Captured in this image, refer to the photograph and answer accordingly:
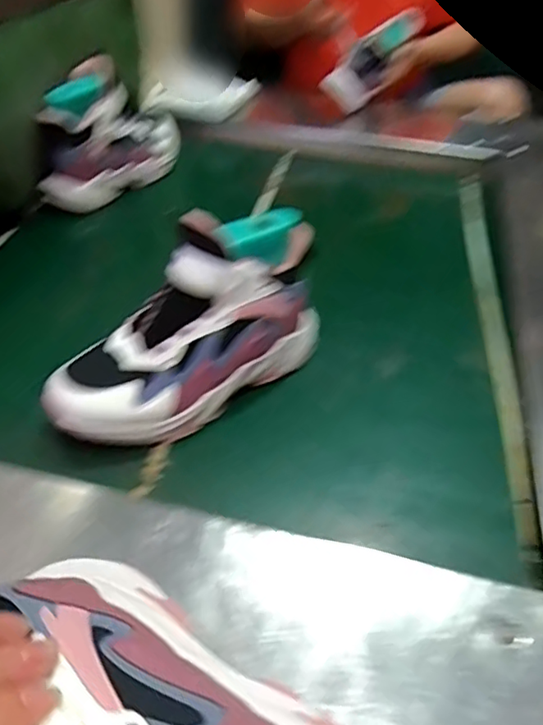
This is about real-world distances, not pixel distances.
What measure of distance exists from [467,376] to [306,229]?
0.23m

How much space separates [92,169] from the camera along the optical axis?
805 millimetres

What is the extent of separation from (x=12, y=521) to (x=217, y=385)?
198 mm

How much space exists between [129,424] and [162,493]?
6.7cm

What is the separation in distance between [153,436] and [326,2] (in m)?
1.02

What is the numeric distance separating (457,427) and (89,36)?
0.69 m

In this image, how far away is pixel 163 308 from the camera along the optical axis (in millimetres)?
504

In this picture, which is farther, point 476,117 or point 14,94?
point 476,117

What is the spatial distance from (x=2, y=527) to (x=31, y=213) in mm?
495

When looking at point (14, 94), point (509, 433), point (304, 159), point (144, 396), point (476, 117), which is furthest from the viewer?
point (476, 117)

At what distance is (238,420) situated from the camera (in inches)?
21.37

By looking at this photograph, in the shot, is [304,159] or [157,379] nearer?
[157,379]

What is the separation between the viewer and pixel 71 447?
50.5 cm

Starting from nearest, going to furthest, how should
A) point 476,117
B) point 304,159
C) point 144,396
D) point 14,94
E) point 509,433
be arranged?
1. point 144,396
2. point 509,433
3. point 14,94
4. point 304,159
5. point 476,117

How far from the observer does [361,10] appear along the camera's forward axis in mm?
1206

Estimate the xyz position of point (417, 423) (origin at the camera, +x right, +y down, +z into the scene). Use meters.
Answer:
(0.140, 0.058, 0.562)

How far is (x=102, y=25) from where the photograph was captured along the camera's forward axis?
2.685 feet

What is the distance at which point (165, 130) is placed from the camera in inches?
35.91

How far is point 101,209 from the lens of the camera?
0.83 meters

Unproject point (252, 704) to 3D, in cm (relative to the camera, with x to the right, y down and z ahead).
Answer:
(-0.9, 15.1, 25.7)

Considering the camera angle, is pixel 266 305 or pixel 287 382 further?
pixel 287 382

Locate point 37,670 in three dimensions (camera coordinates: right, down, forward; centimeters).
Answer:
(-8.5, 11.2, 21.0)

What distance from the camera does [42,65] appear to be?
72.4cm
